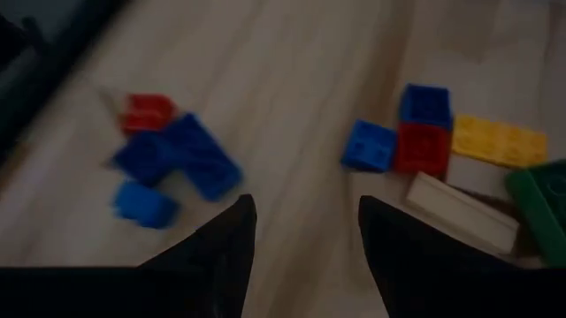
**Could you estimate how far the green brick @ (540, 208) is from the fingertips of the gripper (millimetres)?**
About 163 mm

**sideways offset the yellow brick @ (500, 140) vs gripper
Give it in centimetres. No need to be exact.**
15 cm right

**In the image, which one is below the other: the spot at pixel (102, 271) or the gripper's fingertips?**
The spot at pixel (102, 271)

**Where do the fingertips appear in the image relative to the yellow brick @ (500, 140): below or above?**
Below

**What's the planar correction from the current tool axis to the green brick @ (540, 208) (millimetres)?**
148 mm right, then 32 mm down

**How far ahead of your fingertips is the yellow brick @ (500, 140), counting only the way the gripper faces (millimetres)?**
About 104 mm

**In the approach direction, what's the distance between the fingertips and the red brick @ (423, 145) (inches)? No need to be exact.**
About 4 in

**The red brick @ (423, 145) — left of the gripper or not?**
No

